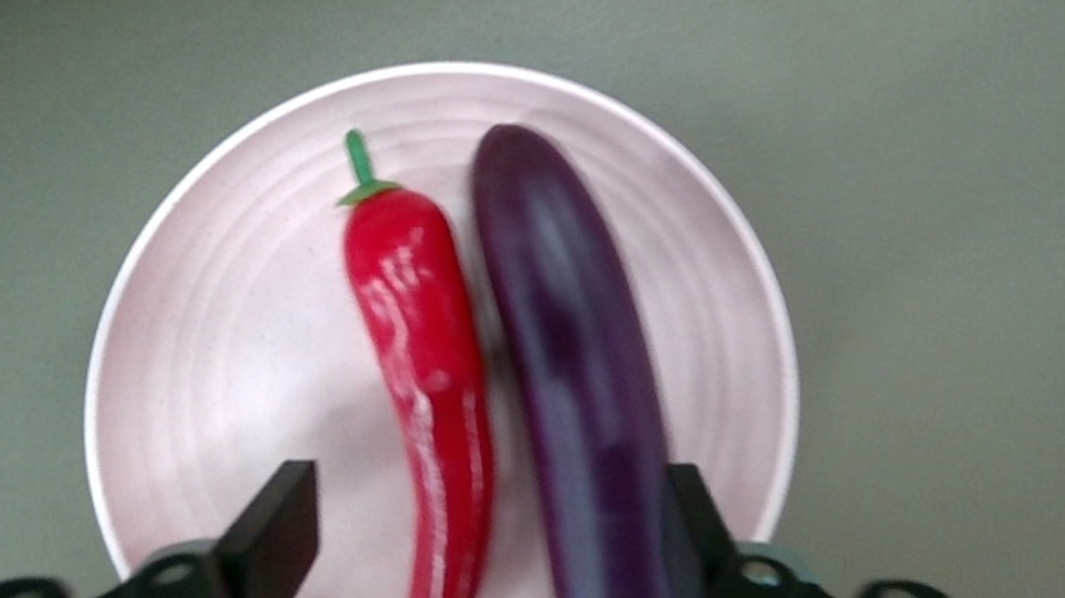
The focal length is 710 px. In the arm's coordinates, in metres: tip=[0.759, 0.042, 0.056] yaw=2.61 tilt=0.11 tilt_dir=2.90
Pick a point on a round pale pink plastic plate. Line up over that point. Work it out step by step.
Round pale pink plastic plate: pixel (233, 366)
Going straight down, the gripper lands at: (487, 440)
Error right in the picture ≈ -0.073 m
Error up in the picture ≈ 0.018 m
Picture right, in the arm's axes = (cos(yaw), sin(yaw)) = (cos(2.61), sin(2.61)) = (-0.862, 0.507)
Picture up, in the arm's axes = (-sin(yaw), cos(yaw)) = (-0.507, -0.862)
Move = error right * picture right + error up * picture up = -0.073 * (-0.862, 0.507) + 0.018 * (-0.507, -0.862) = (0.054, -0.053) m
Target = tip + move = (0.759, 0.042) + (0.054, -0.053) = (0.813, -0.011) m
Length of the move = sqrt(0.054^2 + (-0.053)^2) = 0.076 m
Lined up already (within 0.02 m)? 0.076 >= 0.02, so no
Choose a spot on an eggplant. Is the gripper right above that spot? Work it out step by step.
Eggplant: pixel (557, 275)
Going straight down, the gripper lands at: (487, 440)
Error right in the picture ≈ 0.017 m
Error up in the picture ≈ 0.048 m
Picture right, in the arm's axes = (cos(yaw), sin(yaw)) = (cos(2.61), sin(2.61)) = (-0.862, 0.507)
Picture up, in the arm's axes = (-sin(yaw), cos(yaw)) = (-0.507, -0.862)
Move = error right * picture right + error up * picture up = 0.017 * (-0.862, 0.507) + 0.048 * (-0.507, -0.862) = (-0.039, -0.033) m
Target = tip + move = (0.759, 0.042) + (-0.039, -0.033) = (0.720, 0.009) m
Length of the move = sqrt((-0.039)^2 + (-0.033)^2) = 0.051 m
Lined up (within 0.02 m)? 0.051 >= 0.02, so no
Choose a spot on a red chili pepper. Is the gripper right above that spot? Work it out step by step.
Red chili pepper: pixel (408, 280)
Going straight down, the gripper lands at: (487, 440)
Error right in the picture ≈ -0.020 m
Error up in the picture ≈ 0.046 m
Picture right, in the arm's axes = (cos(yaw), sin(yaw)) = (cos(2.61), sin(2.61)) = (-0.862, 0.507)
Picture up, in the arm's axes = (-sin(yaw), cos(yaw)) = (-0.507, -0.862)
Move = error right * picture right + error up * picture up = -0.020 * (-0.862, 0.507) + 0.046 * (-0.507, -0.862) = (-0.006, -0.050) m
Target = tip + move = (0.759, 0.042) + (-0.006, -0.050) = (0.753, -0.008) m
Length of the move = sqrt((-0.006)^2 + (-0.050)^2) = 0.050 m
Lined up (within 0.02 m)? 0.050 >= 0.02, so no
